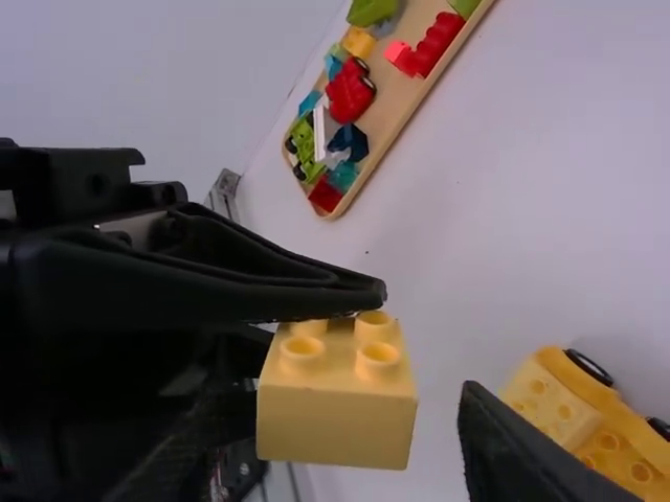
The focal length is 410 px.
**Question:** Give the distance from the end effector fingertips to the yellow four-stud block located at (335, 427). A rough figure will do.
**Answer:** 1 centimeter.

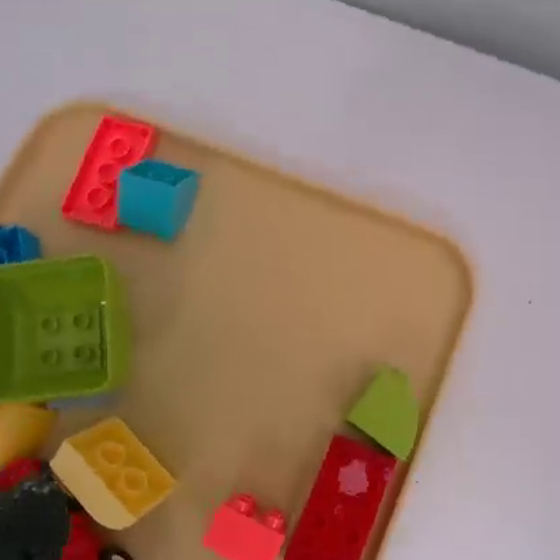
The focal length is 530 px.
**Question:** Give the distance from the end effector fingertips to the red brick located at (340, 515). A rough figure will do.
**Answer:** 16 centimeters.

